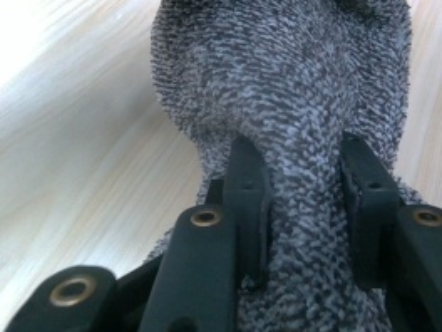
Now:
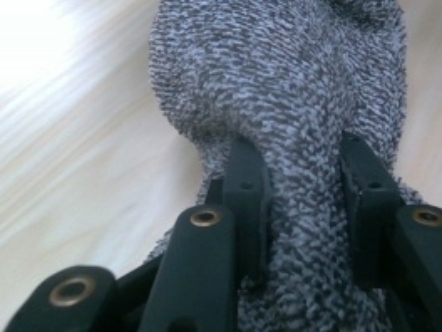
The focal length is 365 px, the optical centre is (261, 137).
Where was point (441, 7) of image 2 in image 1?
hidden
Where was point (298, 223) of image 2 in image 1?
moved
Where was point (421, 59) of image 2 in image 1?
hidden
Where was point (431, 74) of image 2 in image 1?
hidden
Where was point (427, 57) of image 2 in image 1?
hidden
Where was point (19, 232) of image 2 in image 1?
out of view
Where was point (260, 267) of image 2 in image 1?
on the gripper
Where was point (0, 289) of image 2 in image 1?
out of view
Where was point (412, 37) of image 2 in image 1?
hidden
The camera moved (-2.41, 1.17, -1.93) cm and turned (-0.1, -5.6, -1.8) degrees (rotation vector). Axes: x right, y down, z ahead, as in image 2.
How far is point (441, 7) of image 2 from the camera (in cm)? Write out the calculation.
Same point in image 1: hidden, so can't triangulate
Depth ≈ 24.2 cm
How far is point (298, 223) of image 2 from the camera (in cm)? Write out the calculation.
Same point in image 1: it moved, so can't triangulate
Depth ≈ 7.0 cm
